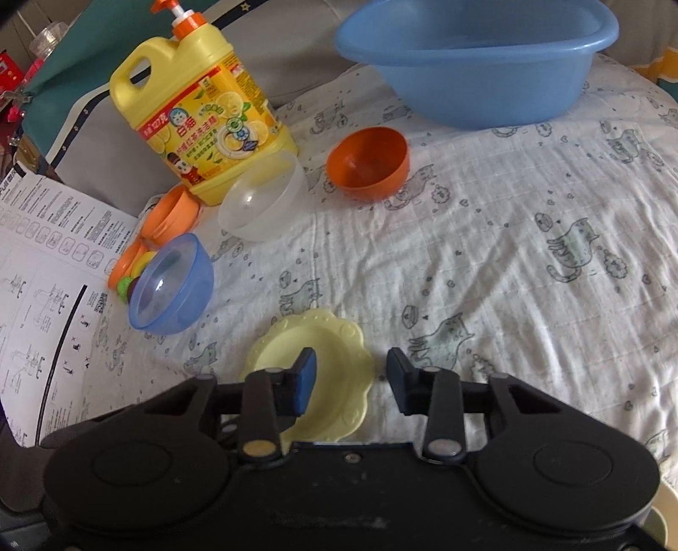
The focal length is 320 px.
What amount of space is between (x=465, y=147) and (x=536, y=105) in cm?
7.3

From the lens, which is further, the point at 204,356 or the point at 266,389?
the point at 204,356

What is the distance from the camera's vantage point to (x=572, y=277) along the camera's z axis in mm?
146

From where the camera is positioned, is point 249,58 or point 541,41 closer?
point 541,41

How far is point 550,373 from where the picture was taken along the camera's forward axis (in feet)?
0.419

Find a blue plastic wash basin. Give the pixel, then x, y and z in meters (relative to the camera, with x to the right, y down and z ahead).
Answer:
(479,80), at (0.089, -0.138, 0.174)

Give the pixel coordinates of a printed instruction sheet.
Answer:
(38, 271)

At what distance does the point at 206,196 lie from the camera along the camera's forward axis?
0.358 m

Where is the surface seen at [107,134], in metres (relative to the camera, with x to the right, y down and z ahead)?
(-0.472, -0.283, 0.425)

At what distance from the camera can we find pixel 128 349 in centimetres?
30.5

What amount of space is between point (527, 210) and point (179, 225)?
38.4 centimetres

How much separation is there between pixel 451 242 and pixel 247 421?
16.7cm

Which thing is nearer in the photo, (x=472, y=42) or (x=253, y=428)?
(x=253, y=428)

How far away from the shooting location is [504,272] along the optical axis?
16.7 cm

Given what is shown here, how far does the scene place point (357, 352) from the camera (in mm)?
165

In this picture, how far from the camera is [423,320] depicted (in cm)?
17.7

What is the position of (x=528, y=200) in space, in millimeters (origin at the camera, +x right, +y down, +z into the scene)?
(119, -54, 184)

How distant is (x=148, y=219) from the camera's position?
0.391 m

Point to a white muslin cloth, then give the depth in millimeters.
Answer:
(509, 220), 184 millimeters

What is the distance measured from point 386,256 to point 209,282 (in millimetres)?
158
